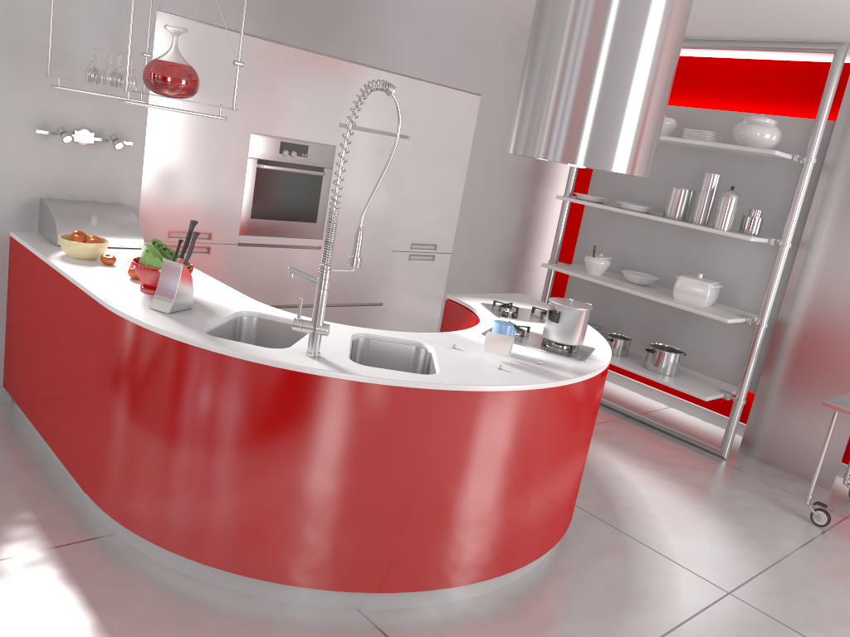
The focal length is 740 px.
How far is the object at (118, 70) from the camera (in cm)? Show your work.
Endpoints: (118, 53), (117, 88)
Physical size ≈ 14.4 cm
Size in the image = √((118 − 117)² + (88 − 53)²) = 35 px
Distance from the camera = focal length × physical size / size in the image = 740 × 14.4 / 35 = 304.5 cm
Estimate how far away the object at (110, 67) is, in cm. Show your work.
Endpoints: (111, 52), (108, 86)
Physical size ≈ 14.6 cm
Size in the image = √((111 − 108)² + (86 − 52)²) = 34 px
Distance from the camera = focal length × physical size / size in the image = 740 × 14.6 / 34 = 317.8 cm
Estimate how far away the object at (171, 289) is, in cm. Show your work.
Endpoints: (168, 259), (168, 313)
Physical size ≈ 19.7 cm
Size in the image = 313 − 259 = 54 px
Distance from the camera = focal length × physical size / size in the image = 740 × 19.7 / 54 = 270.0 cm
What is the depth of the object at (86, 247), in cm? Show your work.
Endpoints: (58, 242), (108, 247)
Physical size ≈ 22.1 cm
Size in the image = √((108 − 58)² + (247 − 242)²) = 50 px
Distance from the camera = focal length × physical size / size in the image = 740 × 22.1 / 50 = 327.1 cm
